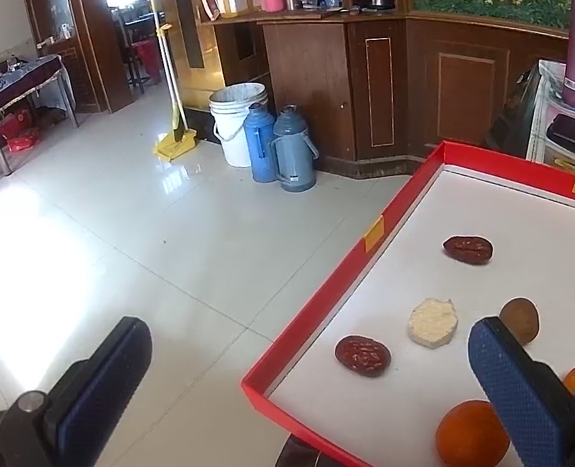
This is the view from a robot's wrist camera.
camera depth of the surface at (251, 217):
1.62 m
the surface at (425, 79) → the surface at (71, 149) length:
2.64 m
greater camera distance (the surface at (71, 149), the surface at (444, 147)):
the surface at (71, 149)
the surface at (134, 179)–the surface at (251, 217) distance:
0.89 m
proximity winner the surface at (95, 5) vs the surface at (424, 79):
the surface at (424, 79)
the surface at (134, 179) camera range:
2.07 m
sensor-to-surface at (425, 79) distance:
1.38 m
